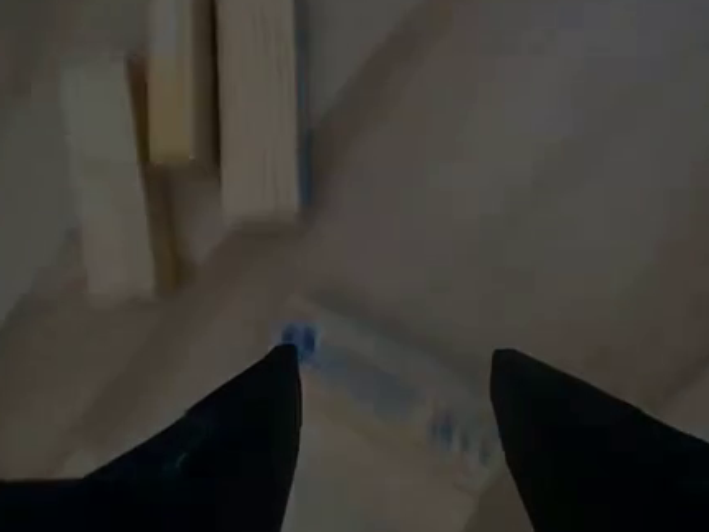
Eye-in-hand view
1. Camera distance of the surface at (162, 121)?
17.2 cm.
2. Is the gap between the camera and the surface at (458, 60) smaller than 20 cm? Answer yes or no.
Yes.
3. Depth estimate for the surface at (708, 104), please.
16.1 cm.
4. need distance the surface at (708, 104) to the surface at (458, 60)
7.6 cm.
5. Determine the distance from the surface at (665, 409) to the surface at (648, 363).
1.5 cm.
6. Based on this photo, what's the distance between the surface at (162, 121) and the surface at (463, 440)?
14.4 cm.
